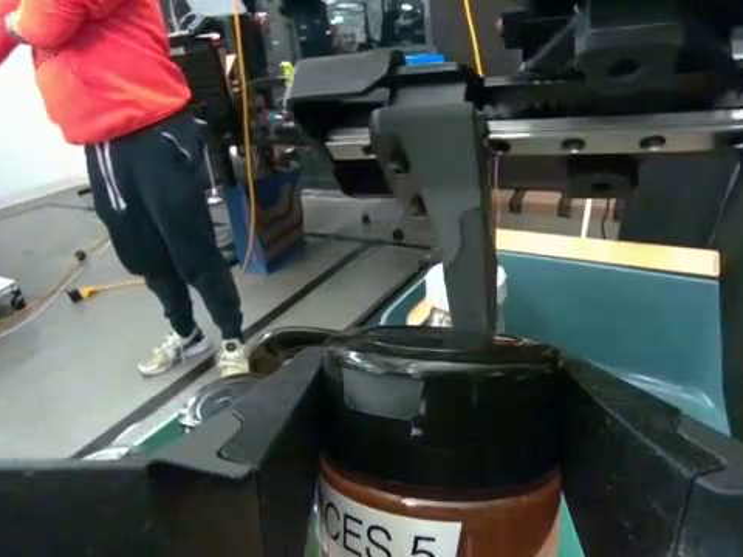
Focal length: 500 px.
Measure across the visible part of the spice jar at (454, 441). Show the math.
Physical size ≈ 4.1 cm
Edge pixels: (324, 441), (559, 441)
Size in pixels = 559 − 324 = 235 px
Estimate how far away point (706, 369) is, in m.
0.32
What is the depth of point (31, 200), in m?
4.15
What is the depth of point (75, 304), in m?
2.59
